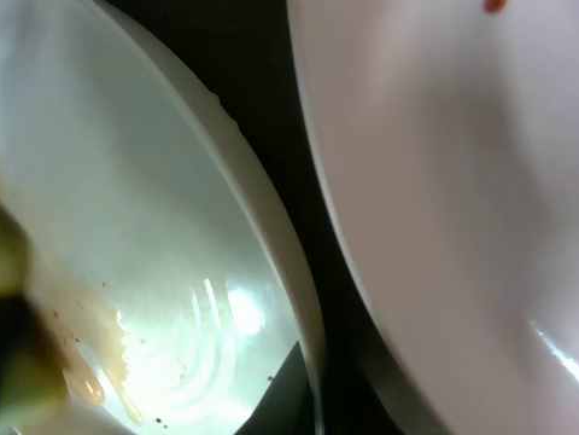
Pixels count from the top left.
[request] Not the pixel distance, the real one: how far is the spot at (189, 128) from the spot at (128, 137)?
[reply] About 2.1 cm apart.
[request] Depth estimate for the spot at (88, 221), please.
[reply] About 12.0 cm from the camera.
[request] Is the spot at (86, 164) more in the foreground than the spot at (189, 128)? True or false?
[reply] False
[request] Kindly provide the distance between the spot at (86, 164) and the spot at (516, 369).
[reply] Estimated: 11.4 cm.
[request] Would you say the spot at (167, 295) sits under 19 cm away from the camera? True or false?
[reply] True
